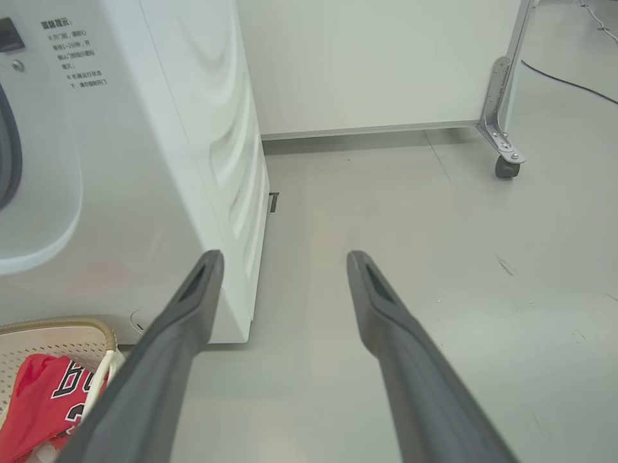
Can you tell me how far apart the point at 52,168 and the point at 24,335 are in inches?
10.42

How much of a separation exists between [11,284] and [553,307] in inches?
29.83

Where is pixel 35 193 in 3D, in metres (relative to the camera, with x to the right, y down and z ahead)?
(-0.270, -0.039, 0.279)

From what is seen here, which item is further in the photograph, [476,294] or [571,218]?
[571,218]

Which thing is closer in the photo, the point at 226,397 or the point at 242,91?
the point at 226,397

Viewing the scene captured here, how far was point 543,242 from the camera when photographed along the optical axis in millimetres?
616

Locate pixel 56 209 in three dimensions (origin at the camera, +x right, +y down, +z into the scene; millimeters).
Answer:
(-256, -24, 289)

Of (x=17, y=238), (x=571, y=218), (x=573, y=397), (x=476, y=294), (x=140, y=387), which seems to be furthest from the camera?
(x=571, y=218)

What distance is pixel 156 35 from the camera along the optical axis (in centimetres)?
24.5

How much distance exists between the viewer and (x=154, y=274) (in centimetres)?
33.6

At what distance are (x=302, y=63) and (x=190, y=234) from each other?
22.86 inches

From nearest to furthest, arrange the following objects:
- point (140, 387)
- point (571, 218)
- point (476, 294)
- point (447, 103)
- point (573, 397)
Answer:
point (140, 387), point (573, 397), point (476, 294), point (571, 218), point (447, 103)

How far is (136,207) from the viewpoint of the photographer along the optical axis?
27.3cm

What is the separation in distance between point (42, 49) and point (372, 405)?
48.8 cm

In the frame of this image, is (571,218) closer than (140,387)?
No

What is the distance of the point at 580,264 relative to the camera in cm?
57.3

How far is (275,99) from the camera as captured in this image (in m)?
0.780

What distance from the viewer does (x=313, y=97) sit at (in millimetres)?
782

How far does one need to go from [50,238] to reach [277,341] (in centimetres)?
33.6

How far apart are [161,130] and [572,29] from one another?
84.63 inches

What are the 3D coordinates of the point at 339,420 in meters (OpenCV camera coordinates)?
(0.038, 0.245, 0.400)

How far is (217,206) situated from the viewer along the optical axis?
37.1 cm

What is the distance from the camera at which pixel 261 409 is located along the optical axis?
0.411 metres
